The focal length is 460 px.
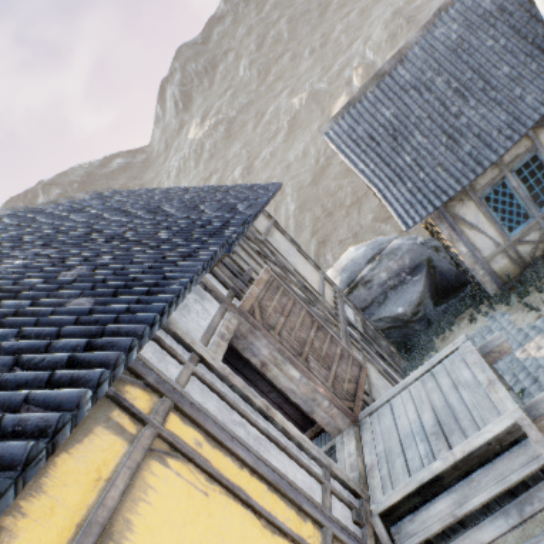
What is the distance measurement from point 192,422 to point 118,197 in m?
8.80

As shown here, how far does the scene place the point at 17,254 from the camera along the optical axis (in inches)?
200

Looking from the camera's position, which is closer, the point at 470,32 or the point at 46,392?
the point at 46,392

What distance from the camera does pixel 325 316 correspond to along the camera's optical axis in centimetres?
890

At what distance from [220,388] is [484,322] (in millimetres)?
9042

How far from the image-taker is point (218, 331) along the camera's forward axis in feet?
16.1

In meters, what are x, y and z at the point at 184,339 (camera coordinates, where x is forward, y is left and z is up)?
(4.15, 0.77, -0.63)

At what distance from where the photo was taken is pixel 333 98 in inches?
2533

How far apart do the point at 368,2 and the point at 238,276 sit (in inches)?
3425

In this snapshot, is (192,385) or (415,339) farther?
(415,339)

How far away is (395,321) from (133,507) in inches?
450

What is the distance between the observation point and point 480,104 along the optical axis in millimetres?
10679

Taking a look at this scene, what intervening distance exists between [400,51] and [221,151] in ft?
234

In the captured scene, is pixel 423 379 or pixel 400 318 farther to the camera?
pixel 400 318

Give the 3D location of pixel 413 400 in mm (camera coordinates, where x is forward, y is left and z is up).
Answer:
(5205, -1724, -1566)

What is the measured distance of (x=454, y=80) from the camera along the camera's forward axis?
1117 centimetres

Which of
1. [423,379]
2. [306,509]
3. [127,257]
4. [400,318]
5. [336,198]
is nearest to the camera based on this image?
[306,509]

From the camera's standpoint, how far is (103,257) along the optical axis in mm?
4626

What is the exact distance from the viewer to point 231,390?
13.8 ft

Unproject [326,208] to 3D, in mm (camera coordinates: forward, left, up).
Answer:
(46410, -5646, 5962)

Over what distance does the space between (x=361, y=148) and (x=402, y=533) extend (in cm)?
991

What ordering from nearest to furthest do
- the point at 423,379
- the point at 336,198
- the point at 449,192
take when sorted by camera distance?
1. the point at 423,379
2. the point at 449,192
3. the point at 336,198

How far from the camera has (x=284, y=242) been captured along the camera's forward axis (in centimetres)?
1084
